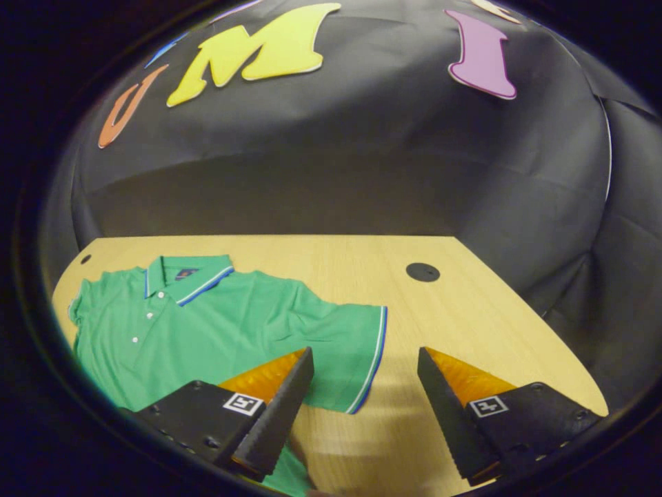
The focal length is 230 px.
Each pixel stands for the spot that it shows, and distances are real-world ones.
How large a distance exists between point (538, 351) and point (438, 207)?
1.117 ft

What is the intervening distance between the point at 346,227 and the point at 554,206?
18.16 inches

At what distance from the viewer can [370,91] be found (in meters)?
0.259

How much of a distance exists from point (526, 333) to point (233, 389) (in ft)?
0.984

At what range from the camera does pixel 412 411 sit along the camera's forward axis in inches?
4.80

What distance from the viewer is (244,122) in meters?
0.299

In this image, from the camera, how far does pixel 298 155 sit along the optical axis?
33.5 cm

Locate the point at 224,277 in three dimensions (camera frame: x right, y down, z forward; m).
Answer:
(-0.159, 0.046, 0.297)

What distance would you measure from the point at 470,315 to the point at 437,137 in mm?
320

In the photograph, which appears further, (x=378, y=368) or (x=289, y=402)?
(x=378, y=368)

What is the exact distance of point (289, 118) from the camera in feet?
0.966

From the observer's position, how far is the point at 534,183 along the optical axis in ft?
0.929

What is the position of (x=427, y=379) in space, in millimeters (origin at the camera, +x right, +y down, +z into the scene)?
(57, 96, 108)

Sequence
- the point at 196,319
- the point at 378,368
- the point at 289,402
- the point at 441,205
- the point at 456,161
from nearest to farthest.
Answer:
the point at 289,402 → the point at 378,368 → the point at 196,319 → the point at 456,161 → the point at 441,205

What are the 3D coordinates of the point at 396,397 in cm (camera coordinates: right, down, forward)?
(4.8, 14.1, 13.9)

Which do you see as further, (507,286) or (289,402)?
(507,286)

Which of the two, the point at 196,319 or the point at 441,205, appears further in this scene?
the point at 441,205

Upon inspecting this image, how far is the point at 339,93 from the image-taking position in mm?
266

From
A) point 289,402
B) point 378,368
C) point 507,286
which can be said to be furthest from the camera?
point 507,286

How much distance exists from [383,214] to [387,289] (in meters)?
0.188

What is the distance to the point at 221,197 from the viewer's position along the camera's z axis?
38.4 cm

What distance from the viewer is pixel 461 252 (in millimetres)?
365

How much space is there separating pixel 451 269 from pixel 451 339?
159 millimetres
